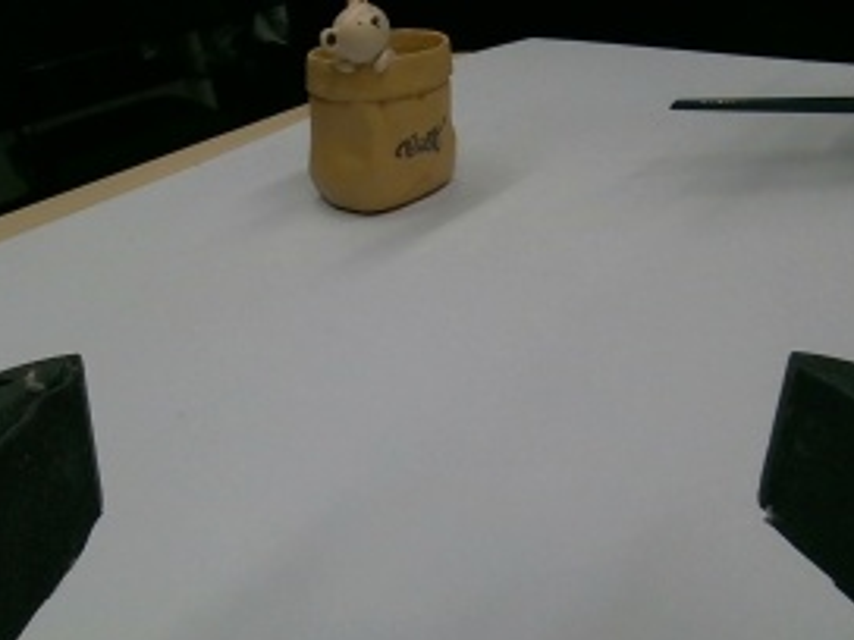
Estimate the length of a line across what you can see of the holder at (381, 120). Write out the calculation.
Physical span: about 7.4 cm
Edges: (313, 110), (451, 105)
Span in the image = sqrt((451 - 313)^2 + (110 - 105)^2) = 138 px
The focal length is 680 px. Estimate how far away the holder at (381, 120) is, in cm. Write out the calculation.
Distance = focal length * physical span / span in the image = 680 * 7.4 / 138 = 36.5 cm
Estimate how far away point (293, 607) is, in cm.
18.2
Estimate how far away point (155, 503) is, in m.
0.22
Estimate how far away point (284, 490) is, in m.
0.22
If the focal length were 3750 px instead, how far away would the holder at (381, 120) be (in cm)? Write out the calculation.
Distance = focal length * physical span / span in the image = 3750 * 7.4 / 138 = 201.1 cm
